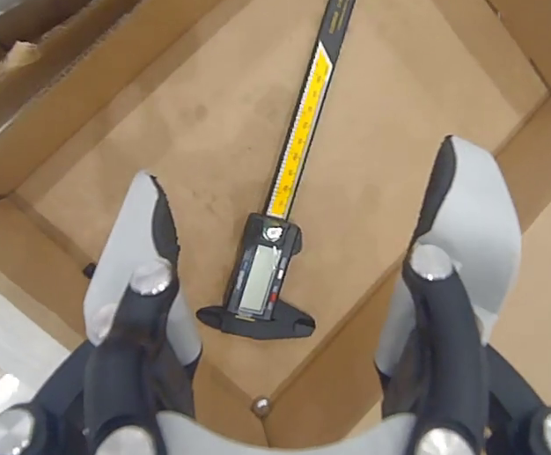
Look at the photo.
what depth is the caliper located at [295, 169] at
Answer in inches.
9.9
what depth is the spot at pixel [466, 157] at
Answer in inches.
3.7
what depth is the spot at pixel [17, 199] at
Answer in inches.
9.0
what depth is the spot at pixel [359, 58] at
Answer in inches.
10.0
what depth is the spot at pixel [407, 149] at
Answer in inches.
10.7
what depth is the spot at pixel [545, 172] at
Answer in inches.
9.6
